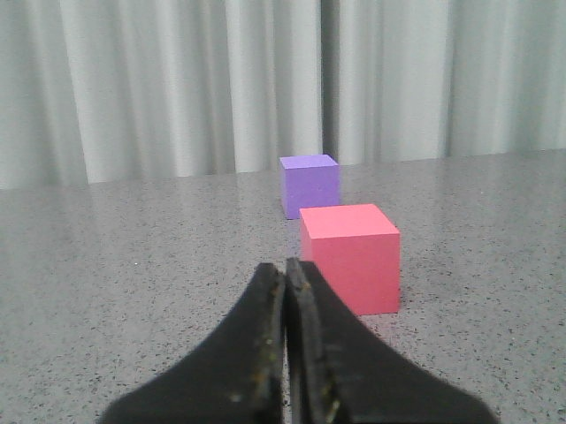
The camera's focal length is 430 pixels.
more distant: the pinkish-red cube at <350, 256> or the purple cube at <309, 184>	purple cube
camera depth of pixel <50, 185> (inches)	28.0
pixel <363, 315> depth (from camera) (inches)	12.0
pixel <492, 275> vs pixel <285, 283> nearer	pixel <285, 283>
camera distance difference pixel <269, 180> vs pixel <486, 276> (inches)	12.1
